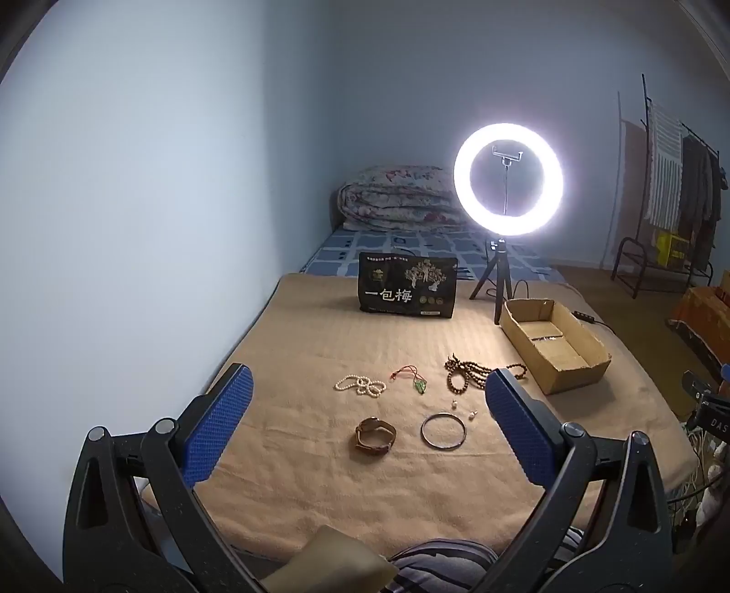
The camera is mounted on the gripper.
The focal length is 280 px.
Edge to edge, the black snack bag at (393, 283) spans 5.7 in.
Measured end to end, the black snack bag at (393, 283) is approximately 9.1 in.
The real-world distance between the tripod at (500, 262) and the tan blanket at (290, 474) is approximately 24.7 in.
